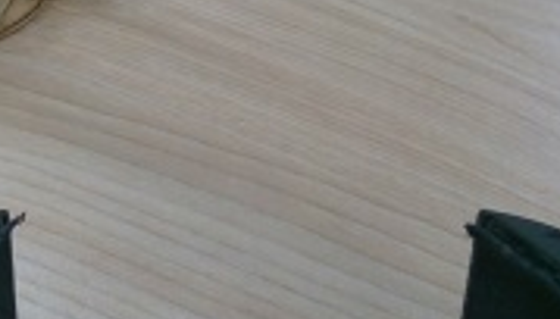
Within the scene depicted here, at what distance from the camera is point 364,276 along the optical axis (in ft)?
0.60

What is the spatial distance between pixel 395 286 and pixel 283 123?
2.43 inches

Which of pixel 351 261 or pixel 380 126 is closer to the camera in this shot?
pixel 351 261

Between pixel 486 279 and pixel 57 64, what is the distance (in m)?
0.16

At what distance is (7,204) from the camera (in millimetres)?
176

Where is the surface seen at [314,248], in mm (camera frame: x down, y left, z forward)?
(24, -9, 185)

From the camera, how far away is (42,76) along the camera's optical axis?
0.687 ft

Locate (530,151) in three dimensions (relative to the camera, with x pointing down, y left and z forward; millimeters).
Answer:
(-2, -76, 223)

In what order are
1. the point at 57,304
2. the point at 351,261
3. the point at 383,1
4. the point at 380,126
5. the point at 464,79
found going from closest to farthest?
1. the point at 57,304
2. the point at 351,261
3. the point at 380,126
4. the point at 464,79
5. the point at 383,1

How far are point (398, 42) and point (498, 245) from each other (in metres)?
0.17

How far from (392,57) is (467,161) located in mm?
47

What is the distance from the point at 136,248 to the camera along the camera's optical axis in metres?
0.17

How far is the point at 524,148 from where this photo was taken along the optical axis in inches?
8.81

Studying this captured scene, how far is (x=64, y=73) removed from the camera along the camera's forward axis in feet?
0.69

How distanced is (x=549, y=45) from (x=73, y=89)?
0.552 feet

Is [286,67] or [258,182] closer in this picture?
[258,182]

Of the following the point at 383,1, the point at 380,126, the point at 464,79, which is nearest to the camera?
the point at 380,126

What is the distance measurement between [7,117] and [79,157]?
0.090 feet

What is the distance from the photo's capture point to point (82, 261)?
17.0cm

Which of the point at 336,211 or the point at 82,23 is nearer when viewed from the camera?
the point at 336,211

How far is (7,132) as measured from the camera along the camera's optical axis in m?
0.19

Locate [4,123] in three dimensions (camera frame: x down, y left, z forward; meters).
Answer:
(-0.011, 0.082, 0.194)

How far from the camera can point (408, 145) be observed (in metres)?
0.22
